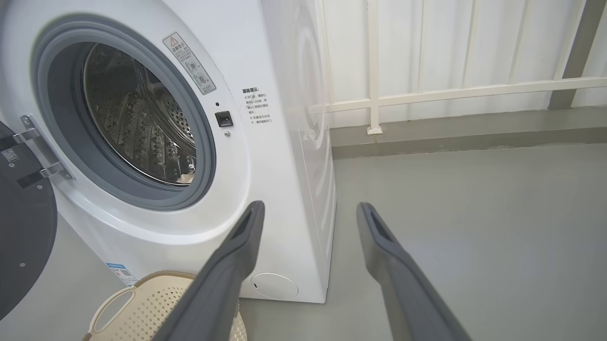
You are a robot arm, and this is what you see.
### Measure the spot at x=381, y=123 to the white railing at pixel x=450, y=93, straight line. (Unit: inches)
about 12.1 inches

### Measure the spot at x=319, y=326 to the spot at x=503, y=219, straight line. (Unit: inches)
about 22.9 inches

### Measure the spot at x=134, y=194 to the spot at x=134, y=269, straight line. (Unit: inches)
about 9.5 inches

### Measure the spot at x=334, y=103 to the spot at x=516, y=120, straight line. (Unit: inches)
about 31.6 inches

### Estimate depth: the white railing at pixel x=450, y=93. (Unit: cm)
about 97.0 centimetres

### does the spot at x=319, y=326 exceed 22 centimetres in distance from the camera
yes

